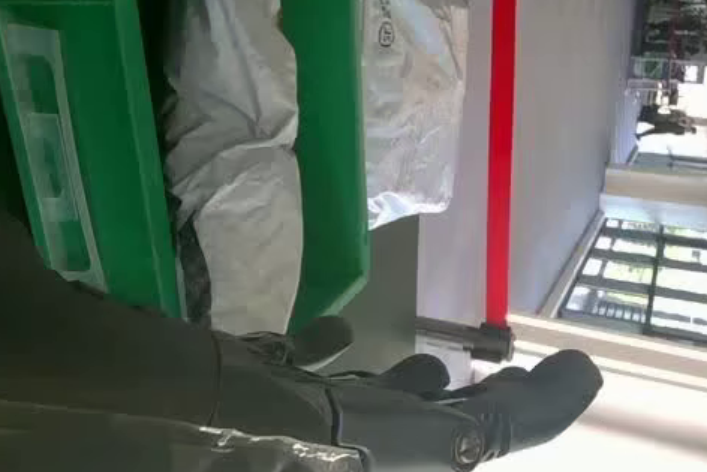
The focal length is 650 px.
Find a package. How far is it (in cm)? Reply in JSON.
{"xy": [229, 119], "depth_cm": 39.6}
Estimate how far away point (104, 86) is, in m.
0.359
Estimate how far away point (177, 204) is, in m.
0.393
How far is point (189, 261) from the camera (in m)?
0.385
